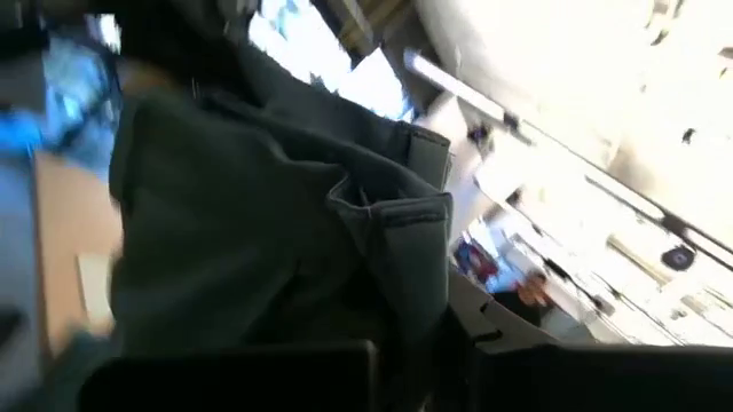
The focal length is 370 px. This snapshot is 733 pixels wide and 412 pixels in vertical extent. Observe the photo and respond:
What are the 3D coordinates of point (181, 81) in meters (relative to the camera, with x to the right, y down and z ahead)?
(-0.095, -0.062, 0.183)

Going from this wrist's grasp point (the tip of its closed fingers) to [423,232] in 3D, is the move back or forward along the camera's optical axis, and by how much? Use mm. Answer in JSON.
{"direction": "back", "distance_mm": 31}

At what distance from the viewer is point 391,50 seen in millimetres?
3781

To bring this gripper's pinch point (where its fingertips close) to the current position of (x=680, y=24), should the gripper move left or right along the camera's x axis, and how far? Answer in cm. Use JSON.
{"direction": "right", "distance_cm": 162.3}

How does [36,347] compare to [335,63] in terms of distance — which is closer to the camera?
[36,347]

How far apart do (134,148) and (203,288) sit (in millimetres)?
50

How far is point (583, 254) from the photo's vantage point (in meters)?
3.361

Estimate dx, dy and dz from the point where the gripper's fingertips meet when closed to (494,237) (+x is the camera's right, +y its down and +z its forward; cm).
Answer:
(118.9, 27.8, 353.9)

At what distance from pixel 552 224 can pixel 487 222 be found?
0.591 metres

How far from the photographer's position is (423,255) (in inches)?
3.07

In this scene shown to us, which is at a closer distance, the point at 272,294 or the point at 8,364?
the point at 272,294

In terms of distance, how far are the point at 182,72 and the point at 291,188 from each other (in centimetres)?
12.7

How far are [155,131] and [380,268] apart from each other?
8.4 cm

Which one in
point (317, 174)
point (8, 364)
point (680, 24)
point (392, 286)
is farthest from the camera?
point (680, 24)

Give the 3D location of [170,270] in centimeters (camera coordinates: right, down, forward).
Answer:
(-5.8, 1.8, 10.6)

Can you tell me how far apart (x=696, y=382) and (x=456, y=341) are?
0.037 metres

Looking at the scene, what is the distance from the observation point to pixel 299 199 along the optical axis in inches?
3.93

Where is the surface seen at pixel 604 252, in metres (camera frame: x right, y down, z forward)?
(2.078, 0.404, 3.301)

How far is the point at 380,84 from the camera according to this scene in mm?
3863

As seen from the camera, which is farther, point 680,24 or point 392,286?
point 680,24

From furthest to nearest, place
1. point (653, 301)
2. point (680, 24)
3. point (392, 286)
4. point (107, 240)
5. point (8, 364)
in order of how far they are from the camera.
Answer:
point (653, 301) → point (680, 24) → point (107, 240) → point (8, 364) → point (392, 286)

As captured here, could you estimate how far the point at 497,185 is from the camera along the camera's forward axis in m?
3.672

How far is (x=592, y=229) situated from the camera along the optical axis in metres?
3.341

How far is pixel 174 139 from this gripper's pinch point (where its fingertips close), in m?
0.080

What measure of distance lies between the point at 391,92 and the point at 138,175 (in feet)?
13.187

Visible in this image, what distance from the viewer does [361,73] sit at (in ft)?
12.300

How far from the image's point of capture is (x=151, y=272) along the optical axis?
107 millimetres
